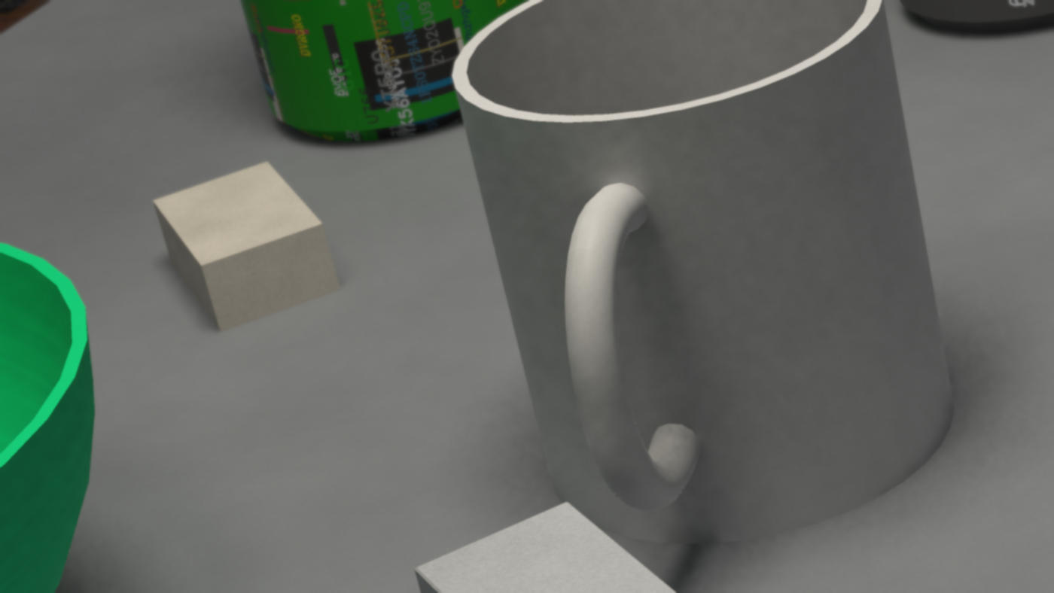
What's the camera depth reading for pixel (459, 581)? Use mm. The distance from the camera to pixel (459, 581) comes out to 525 millimeters.
What's the camera depth reading for the block seen at (246, 246)? Use mm. The distance from the camera to the block seen at (246, 246) comes out to 729 millimeters.
What's the camera depth reading for the mug seen at (710, 257)? Use mm. The distance from the camera to the mug seen at (710, 257) comes out to 558 millimeters.
What's the camera depth reading for pixel (443, 396)? Use mm. The distance from the camera to pixel (443, 396) comes out to 673 millimeters.
What's the camera depth reading for pixel (582, 232)? Use mm. The distance from the camera to pixel (582, 232) comes out to 537 millimeters.
